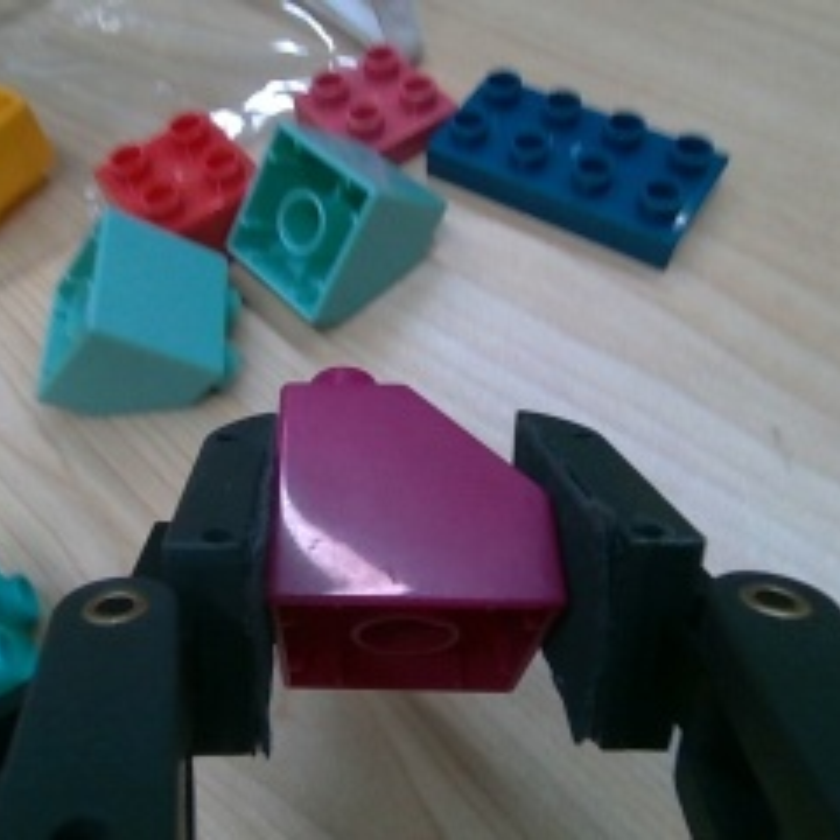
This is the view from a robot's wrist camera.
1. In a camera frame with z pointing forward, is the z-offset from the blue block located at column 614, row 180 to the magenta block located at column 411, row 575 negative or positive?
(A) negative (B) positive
A
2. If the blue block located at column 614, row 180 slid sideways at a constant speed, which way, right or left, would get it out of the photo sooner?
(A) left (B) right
B
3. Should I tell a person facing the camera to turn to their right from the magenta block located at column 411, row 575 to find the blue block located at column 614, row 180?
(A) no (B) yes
A
